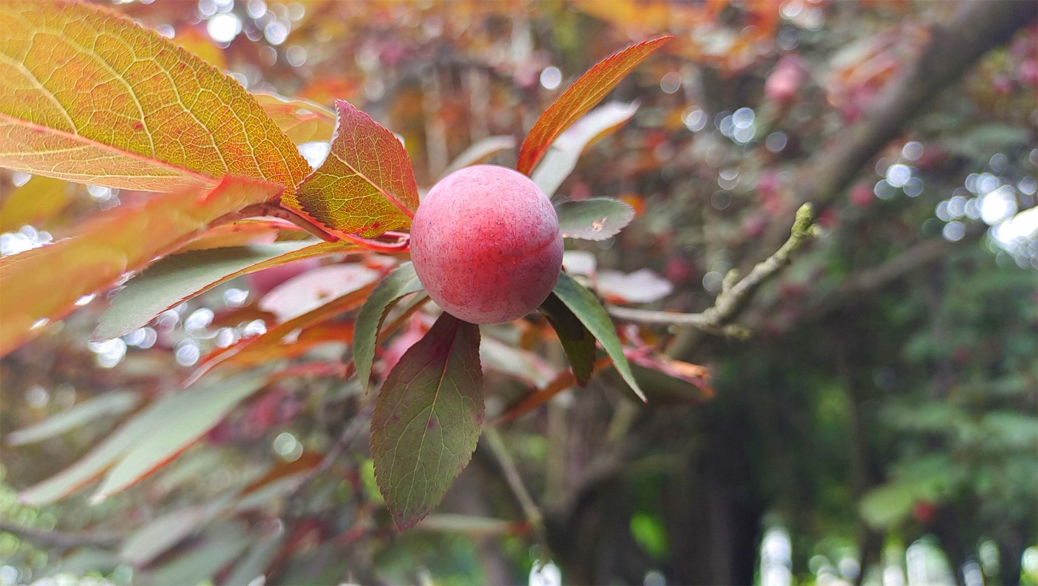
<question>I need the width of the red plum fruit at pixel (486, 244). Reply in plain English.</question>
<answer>Approximately 26 millimetres.</answer>
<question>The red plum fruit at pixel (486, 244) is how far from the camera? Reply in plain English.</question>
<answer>I'd estimate 121 millimetres.</answer>
